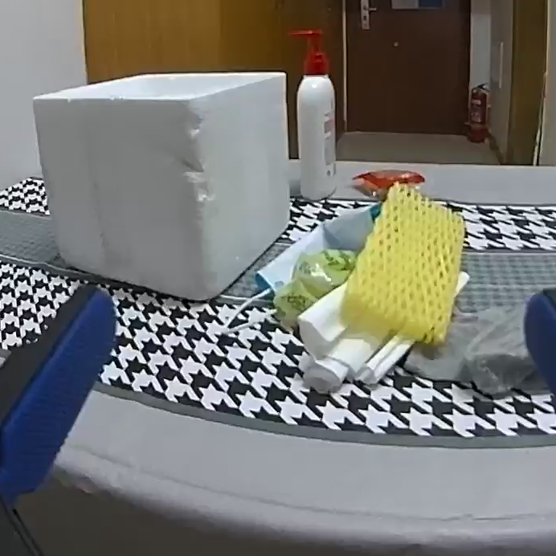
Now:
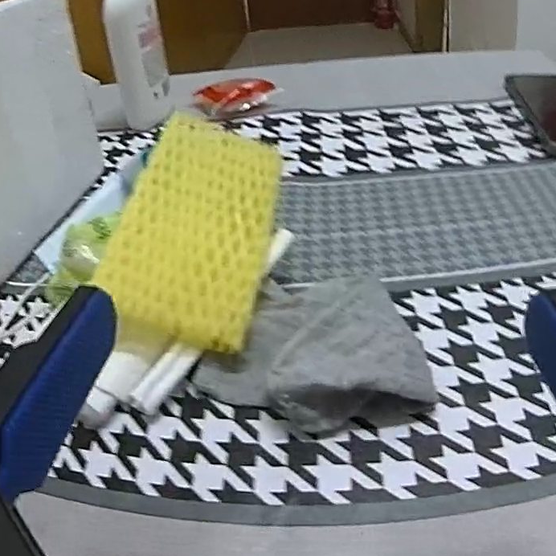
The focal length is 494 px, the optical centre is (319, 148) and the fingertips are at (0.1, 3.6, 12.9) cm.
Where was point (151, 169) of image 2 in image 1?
[384, 217]
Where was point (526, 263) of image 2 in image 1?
out of view
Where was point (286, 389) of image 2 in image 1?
[484, 357]
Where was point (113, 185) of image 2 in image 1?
[316, 233]
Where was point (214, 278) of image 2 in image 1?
[428, 293]
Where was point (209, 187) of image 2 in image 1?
[422, 235]
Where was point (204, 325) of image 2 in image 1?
[423, 321]
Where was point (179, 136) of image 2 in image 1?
[401, 199]
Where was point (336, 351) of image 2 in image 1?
[504, 347]
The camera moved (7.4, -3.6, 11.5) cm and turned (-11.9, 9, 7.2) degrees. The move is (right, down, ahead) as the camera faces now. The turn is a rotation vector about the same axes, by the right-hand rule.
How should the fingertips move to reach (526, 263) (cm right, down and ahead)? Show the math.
In image 1: out of view, so can't triangulate
Depth ~ 25.4 cm
Right of the camera ~ 11.6 cm
Down from the camera ~ 6.4 cm
Offset = (right, down, depth) - fingertips = (11.6, 6.4, 25.4) - (0.1, 3.6, 12.9) = (11.5, 2.8, 12.5) cm
Is that point where the fingertips would close? no
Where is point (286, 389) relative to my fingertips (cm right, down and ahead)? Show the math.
In image 1: (484, 357)
Lens distortion: large, but it has little effect on this depth
Without the rotation = (484, 357) rotated by (11.9, -9, -7.2) degrees = (411, 224)
Parallax in y = 224 - 389 = -165 px
Pixels from centre = 224 - 148 = 76 px
Depth = (focal length * move down - pixels from centre * move ahead) / parallax = (494 * (-3.6) - 76 * 11.5) / (-165) = (-1778.4 - 874) / (-165) = -2652.4 / (-165) = 16.1 cm
Right of the camera ~ -1.2 cm
Down from the camera ~ 8.6 cm
Offset = (right, down, depth) - fingertips = (-1.2, 8.6, 16.1) - (0.1, 3.6, 12.9) = (-1.3, 5.0, 3.2) cm
Is that point where the fingertips would close? no
